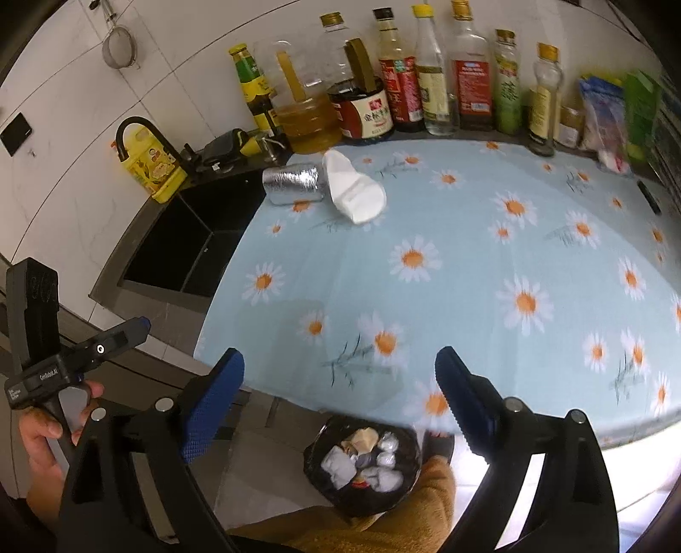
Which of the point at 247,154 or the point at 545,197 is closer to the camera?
the point at 545,197

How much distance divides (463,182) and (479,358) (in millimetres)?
242

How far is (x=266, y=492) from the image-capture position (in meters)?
0.888

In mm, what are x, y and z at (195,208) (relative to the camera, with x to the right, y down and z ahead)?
(-425, -221, 679)

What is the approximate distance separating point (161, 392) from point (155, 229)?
22.06 inches

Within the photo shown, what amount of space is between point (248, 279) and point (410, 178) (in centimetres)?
26.9

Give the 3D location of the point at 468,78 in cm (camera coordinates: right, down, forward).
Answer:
(21.6, -33.5, 28.9)

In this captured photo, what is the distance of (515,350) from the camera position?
7.60 inches

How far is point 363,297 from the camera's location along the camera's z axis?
0.894 ft

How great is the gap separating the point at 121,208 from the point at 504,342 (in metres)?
0.877

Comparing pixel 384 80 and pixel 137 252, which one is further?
pixel 137 252

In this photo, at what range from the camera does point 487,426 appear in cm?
6.4

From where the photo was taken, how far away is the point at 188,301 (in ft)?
1.176

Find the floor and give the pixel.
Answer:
(639, 481)

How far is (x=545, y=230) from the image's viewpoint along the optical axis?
23.8cm

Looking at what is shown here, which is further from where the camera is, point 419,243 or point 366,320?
point 419,243

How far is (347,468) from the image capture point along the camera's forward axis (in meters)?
0.497

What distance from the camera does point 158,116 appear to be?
0.535m
